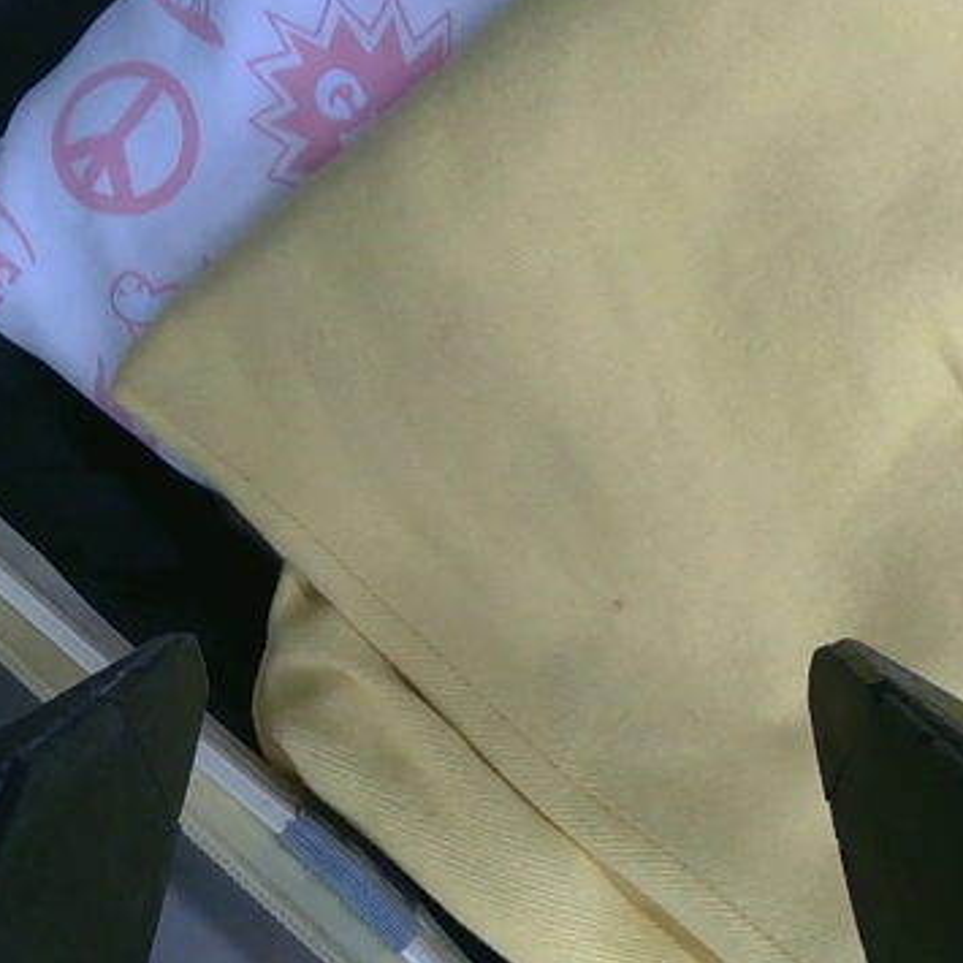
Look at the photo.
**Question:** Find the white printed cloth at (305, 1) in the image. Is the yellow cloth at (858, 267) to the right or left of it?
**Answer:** right

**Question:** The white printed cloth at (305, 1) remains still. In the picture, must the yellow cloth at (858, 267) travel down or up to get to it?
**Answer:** up

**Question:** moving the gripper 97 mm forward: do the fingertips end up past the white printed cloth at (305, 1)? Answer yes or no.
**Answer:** no

